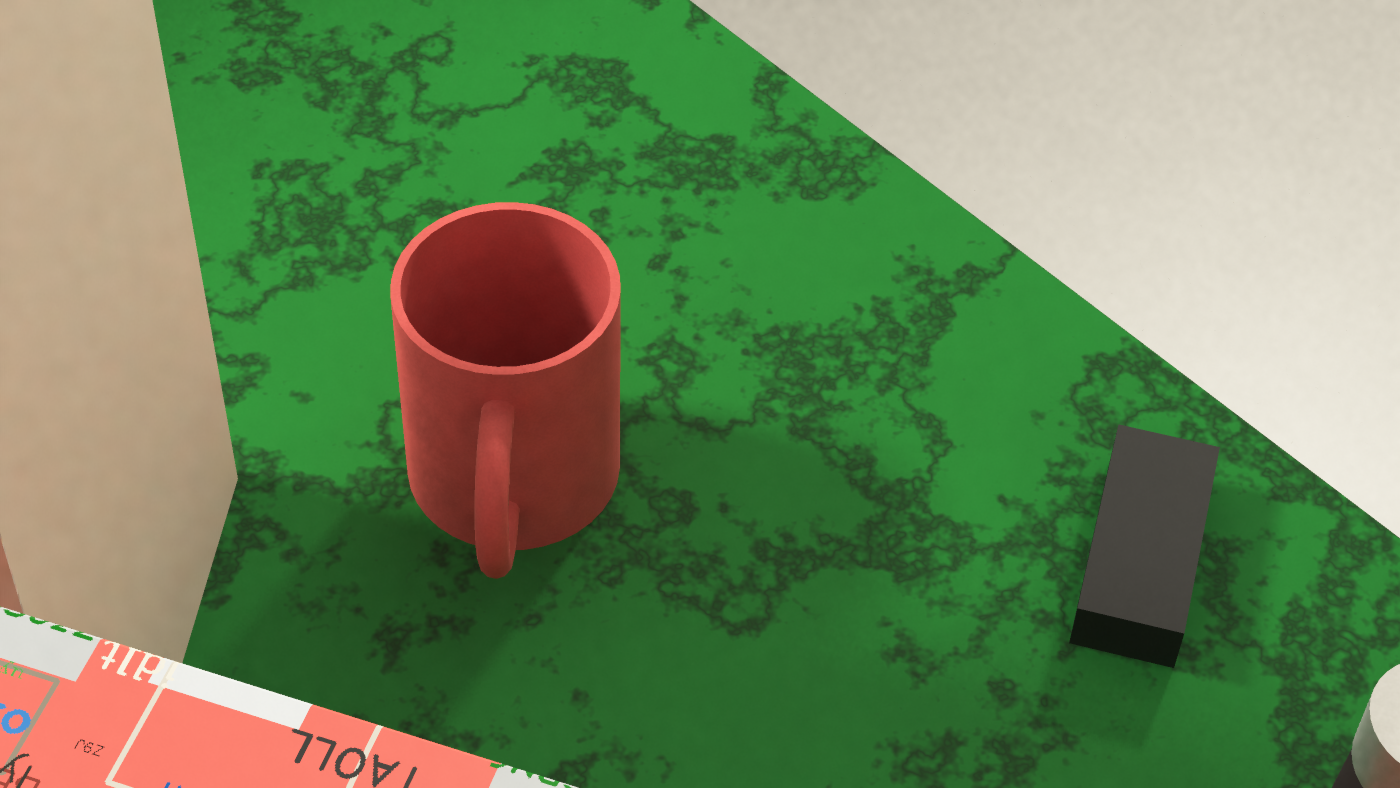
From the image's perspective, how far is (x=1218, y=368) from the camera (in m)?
2.106

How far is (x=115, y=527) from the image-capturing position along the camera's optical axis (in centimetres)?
72.2

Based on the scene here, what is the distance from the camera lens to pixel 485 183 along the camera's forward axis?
0.944 meters

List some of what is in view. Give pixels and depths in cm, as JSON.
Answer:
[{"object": "block", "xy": [1145, 546], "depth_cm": 82.7}]

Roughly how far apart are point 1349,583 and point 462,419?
287 millimetres

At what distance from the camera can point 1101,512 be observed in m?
0.835

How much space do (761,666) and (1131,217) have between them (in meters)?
1.448

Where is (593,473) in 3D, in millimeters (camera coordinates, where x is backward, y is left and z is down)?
(-833, 33, 25)

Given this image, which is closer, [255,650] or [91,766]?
[91,766]

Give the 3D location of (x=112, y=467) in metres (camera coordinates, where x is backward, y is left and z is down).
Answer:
(-0.712, 0.157, 0.020)

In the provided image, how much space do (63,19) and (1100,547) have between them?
36.6cm

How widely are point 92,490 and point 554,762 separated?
6.86 inches

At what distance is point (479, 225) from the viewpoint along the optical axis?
821 mm

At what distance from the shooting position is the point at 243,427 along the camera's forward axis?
2.861ft

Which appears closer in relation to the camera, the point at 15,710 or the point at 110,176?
the point at 15,710

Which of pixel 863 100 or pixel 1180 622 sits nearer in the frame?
pixel 1180 622

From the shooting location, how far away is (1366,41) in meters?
2.349

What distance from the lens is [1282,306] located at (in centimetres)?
214.9
